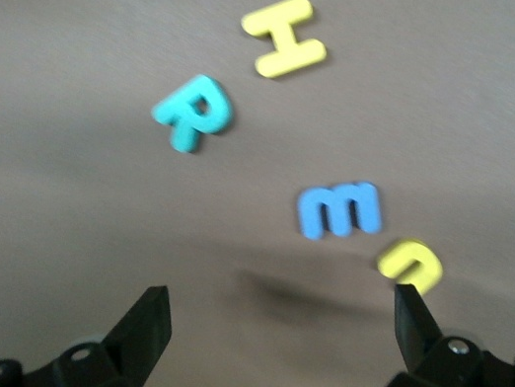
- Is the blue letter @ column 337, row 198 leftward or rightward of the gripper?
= right
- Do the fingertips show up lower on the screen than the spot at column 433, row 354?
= no
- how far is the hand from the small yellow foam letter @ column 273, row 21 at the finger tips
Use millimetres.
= 120
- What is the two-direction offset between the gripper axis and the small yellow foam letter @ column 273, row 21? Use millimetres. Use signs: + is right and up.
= -5, 117
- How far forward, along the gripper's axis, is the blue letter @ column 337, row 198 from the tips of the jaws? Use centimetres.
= 1.9
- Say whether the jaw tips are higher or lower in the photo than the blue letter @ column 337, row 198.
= lower
